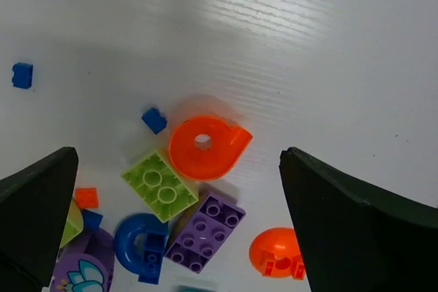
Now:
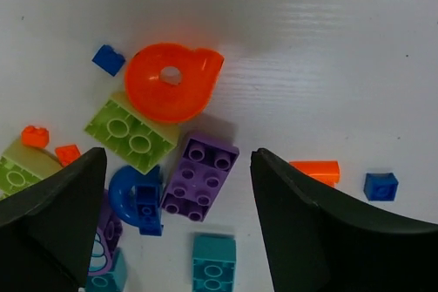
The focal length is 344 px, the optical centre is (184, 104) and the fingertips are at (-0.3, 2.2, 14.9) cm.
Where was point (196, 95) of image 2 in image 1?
[223, 161]
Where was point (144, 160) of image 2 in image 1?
[164, 210]
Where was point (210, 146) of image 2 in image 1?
[224, 205]
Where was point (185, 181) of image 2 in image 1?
[194, 233]
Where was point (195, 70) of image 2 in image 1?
[226, 141]
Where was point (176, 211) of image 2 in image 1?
[180, 260]
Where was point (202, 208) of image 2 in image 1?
[202, 260]
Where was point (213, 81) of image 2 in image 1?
[240, 152]
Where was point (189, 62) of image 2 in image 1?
[222, 134]
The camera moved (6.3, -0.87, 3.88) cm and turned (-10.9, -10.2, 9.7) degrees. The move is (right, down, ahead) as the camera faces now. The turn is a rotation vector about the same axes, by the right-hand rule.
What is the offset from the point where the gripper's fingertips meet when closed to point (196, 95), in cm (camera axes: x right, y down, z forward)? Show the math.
Same point in image 1: (223, 161)
Lens distortion: small
With the camera's turn undone = (223, 161) rotated by (10.9, 10.2, -9.7) degrees = (290, 83)
Shift in x = 290 - 196 = 94 px
Pixels from centre = 290 - 184 = 106 px
Depth = (focal length * move right - pixels from centre * move ahead) / shift = (344 * 6.3 - 106 * 3.88) / 94 = (2167.2 - 411.28) / 94 = 1755.92 / 94 = 18.7 cm
Right of the camera = (x - centre x) * depth / focal length = (196 - 184) * 18.7 / 344 = 0.7 cm
Down from the camera = (y - centre y) * depth / focal length = (95 - 104) * 18.7 / 344 = -0.5 cm
From the fingertips = (right, down, depth) - fingertips = (0.7, -0.5, 18.7) - (-0.3, 2.2, 14.9) = (1.0, -2.7, 3.8) cm
Between the fingers? no
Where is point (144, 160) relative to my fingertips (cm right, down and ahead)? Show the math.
Same point in image 1: (164, 210)
Lens distortion: small
With the camera's turn undone = (164, 210) rotated by (10.9, 10.2, -9.7) degrees = (237, 139)
Shift in x = 237 - 144 = 93 px
Pixels from centre = 237 - 184 = 53 px
Depth = (focal length * move right - pixels from centre * move ahead) / shift = (344 * 6.3 - 53 * 3.88) / 93 = (2167.2 - 205.64) / 93 = 1961.56 / 93 = 21.1 cm
Right of the camera = (x - centre x) * depth / focal length = (144 - 184) * 21.1 / 344 = -2.5 cm
Down from the camera = (y - centre y) * depth / focal length = (160 - 104) * 21.1 / 344 = 3.4 cm
From the fingertips = (right, down, depth) - fingertips = (-2.5, 3.4, 21.1) - (-0.3, 2.2, 14.9) = (-2.2, 1.2, 6.2) cm
Between the fingers? no
